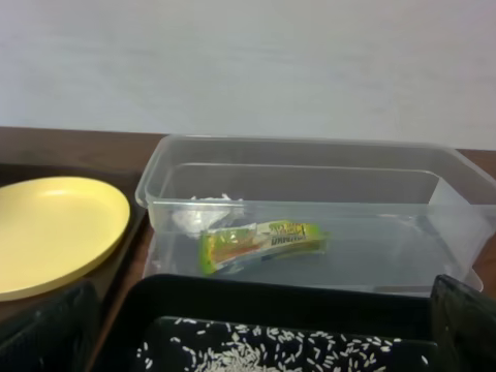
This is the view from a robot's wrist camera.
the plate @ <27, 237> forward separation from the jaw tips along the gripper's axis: 220 mm
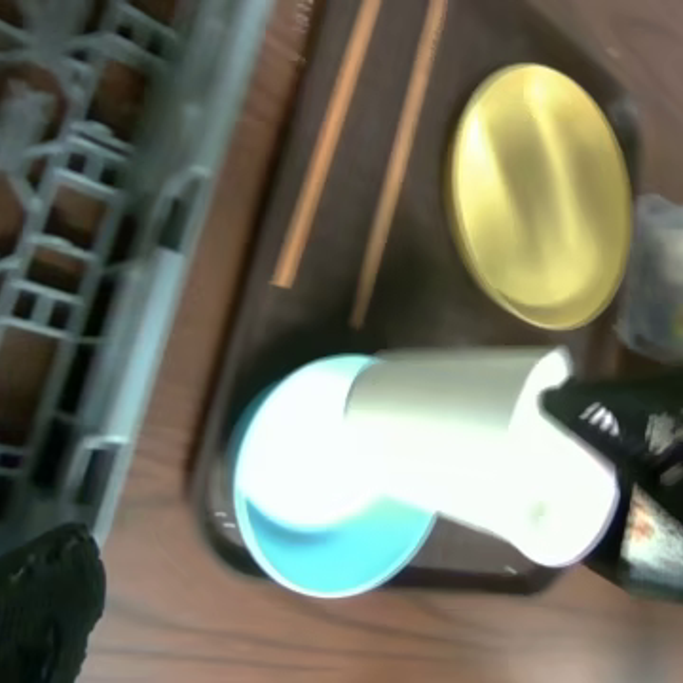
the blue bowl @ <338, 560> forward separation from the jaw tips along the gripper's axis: 172 mm
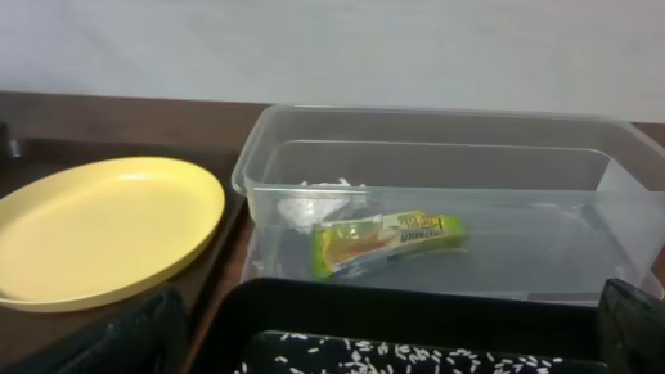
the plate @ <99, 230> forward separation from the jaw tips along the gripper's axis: 222 mm
